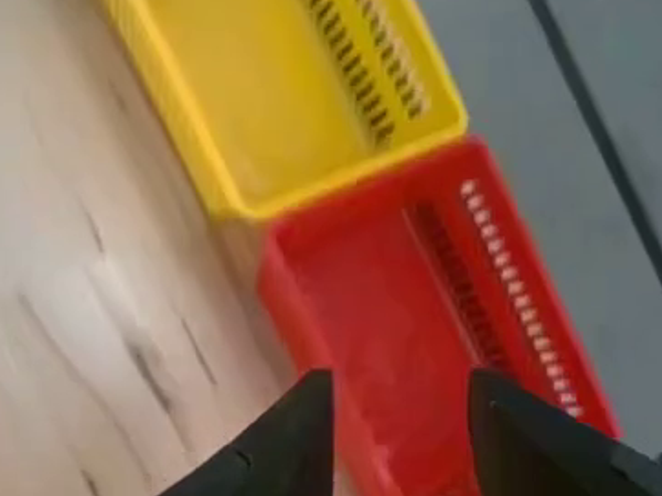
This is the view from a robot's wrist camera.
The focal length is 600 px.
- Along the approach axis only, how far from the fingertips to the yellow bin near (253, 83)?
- roughly 7.4 inches
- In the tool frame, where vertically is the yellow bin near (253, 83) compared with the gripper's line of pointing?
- up 1.9 inches
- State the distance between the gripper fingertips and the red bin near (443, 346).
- roughly 7.4 inches
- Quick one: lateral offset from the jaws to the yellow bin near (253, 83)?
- left 2.0 inches
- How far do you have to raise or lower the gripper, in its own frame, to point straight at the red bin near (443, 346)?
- down 2.9 inches
